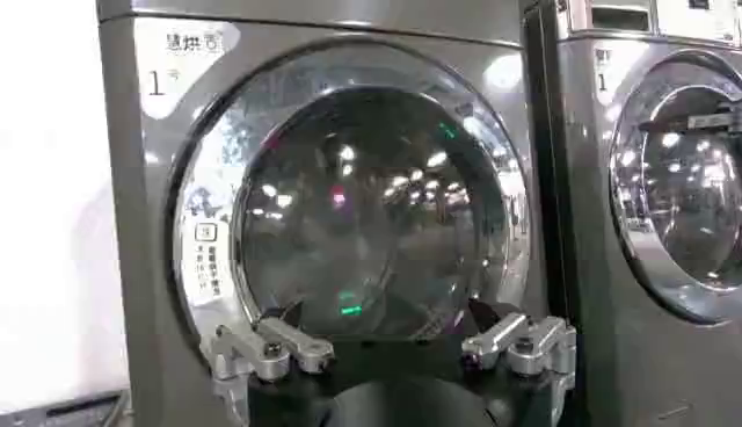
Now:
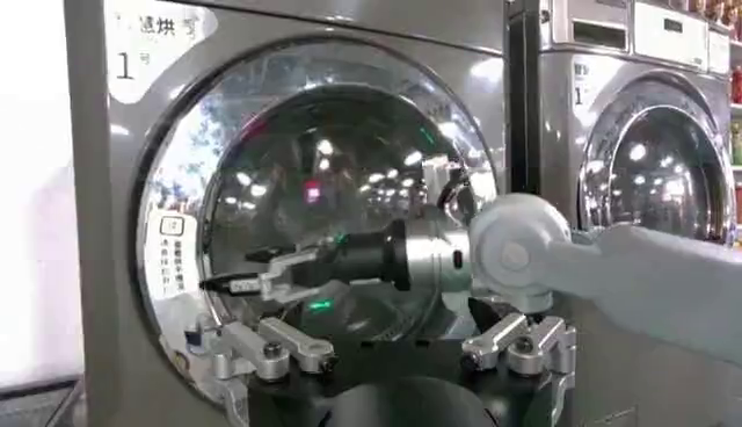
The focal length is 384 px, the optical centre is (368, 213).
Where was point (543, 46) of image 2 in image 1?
[561, 36]
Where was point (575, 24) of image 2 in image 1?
[594, 10]
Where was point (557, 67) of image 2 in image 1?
[577, 55]
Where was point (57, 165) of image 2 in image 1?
[95, 187]
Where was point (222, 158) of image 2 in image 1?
[248, 168]
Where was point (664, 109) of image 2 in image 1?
[696, 89]
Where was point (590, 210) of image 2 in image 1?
[624, 202]
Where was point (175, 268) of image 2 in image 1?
[210, 273]
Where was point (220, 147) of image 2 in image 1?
[246, 157]
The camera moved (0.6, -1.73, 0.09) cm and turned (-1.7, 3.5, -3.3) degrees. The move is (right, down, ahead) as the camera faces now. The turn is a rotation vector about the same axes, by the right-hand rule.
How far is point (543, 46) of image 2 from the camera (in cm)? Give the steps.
In image 1: (561, 36)
Lens distortion: small
Without the rotation = (561, 36) rotated by (1.7, -3.5, 3.3) degrees = (545, 38)
Parallax in y = 38 - 46 = -8 px, too small to triangulate
Estimated depth ≈ 72.4 cm
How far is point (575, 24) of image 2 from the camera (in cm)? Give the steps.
In image 1: (594, 10)
Lens distortion: small
Without the rotation = (594, 10) rotated by (1.7, -3.5, 3.3) degrees = (578, 15)
Parallax in y = 15 - 24 = -9 px, too small to triangulate
Estimated depth ≈ 72.3 cm
